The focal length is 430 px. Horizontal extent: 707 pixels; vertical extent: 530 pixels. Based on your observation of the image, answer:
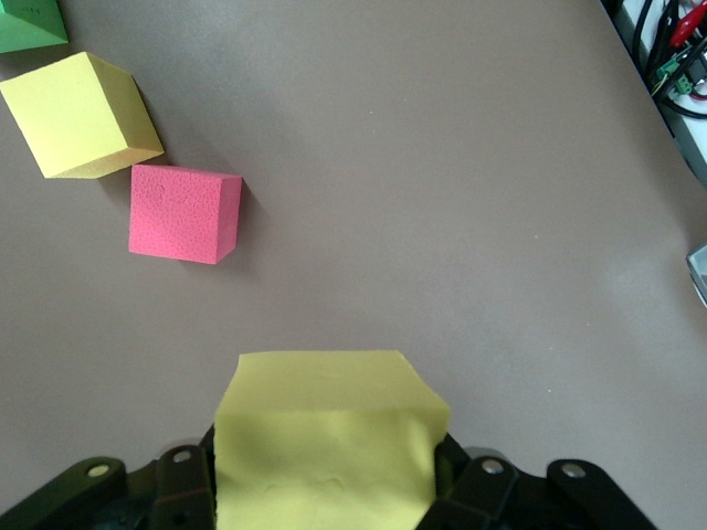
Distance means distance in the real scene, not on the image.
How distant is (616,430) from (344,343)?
28.6cm

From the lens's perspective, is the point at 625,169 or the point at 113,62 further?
the point at 625,169

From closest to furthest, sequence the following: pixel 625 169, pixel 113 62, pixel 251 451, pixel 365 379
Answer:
pixel 251 451 → pixel 365 379 → pixel 113 62 → pixel 625 169

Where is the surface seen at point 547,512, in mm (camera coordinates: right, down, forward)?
(42, 53, 93)

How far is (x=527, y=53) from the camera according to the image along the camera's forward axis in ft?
1.096

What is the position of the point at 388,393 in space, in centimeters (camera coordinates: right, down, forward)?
(0.9, 3.6, 12.5)

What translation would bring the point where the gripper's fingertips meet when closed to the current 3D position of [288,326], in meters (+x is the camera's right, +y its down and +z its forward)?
(-0.049, -0.013, 0.212)

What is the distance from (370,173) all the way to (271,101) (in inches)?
3.78

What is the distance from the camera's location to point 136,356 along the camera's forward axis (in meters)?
0.375

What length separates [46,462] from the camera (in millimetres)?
394

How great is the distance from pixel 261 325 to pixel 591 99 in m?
0.333

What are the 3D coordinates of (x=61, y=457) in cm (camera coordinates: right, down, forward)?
(-27.4, 17.5, 39.4)

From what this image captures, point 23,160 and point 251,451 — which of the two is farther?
point 23,160

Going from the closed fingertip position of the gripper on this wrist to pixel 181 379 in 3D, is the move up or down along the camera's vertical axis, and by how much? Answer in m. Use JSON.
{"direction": "down", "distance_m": 0.036}

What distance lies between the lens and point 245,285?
0.366 meters

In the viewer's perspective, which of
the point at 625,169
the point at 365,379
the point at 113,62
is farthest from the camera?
the point at 625,169

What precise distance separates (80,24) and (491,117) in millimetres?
319

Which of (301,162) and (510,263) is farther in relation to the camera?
(510,263)

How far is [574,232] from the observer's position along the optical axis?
14.55 inches

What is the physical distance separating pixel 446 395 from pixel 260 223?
23.2 cm

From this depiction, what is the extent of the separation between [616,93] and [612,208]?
0.306ft

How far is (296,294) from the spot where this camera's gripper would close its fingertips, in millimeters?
214

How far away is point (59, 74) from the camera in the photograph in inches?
10.50

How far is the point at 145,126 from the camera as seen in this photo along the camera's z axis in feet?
1.037

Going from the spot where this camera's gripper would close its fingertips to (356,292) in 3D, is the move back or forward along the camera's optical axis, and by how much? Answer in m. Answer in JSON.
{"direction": "forward", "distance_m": 0.208}

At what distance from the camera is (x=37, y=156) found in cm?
27.7

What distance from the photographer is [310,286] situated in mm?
369
